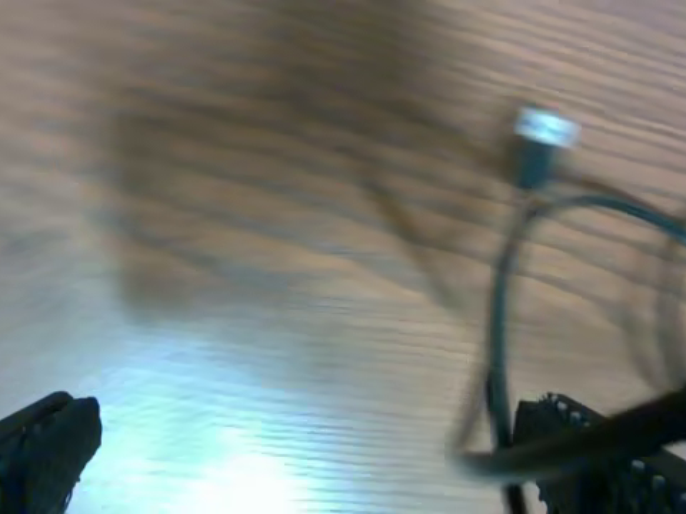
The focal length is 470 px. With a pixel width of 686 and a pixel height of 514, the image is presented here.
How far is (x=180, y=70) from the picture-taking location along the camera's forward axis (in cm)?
16.4

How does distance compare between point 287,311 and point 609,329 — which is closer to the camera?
point 287,311

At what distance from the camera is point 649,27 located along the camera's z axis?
0.210 m

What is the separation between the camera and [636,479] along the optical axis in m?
0.071

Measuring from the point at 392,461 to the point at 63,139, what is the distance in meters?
0.177

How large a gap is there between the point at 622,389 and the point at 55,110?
0.260m

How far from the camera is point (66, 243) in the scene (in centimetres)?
15.8

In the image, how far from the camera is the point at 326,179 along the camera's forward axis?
179 millimetres

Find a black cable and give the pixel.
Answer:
(500,329)

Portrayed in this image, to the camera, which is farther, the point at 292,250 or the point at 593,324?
the point at 593,324

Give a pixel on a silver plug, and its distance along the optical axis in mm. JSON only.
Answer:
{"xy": [548, 136], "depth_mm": 201}

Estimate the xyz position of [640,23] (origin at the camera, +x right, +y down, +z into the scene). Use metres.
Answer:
(0.129, -0.102, 0.209)

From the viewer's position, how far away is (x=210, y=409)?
0.570 ft

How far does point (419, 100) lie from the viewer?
187mm

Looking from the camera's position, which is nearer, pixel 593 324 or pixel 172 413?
pixel 172 413

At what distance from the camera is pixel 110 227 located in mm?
161

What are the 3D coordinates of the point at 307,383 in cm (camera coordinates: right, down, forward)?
(-1.4, 5.0, 18.2)

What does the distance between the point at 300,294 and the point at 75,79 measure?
11.2cm
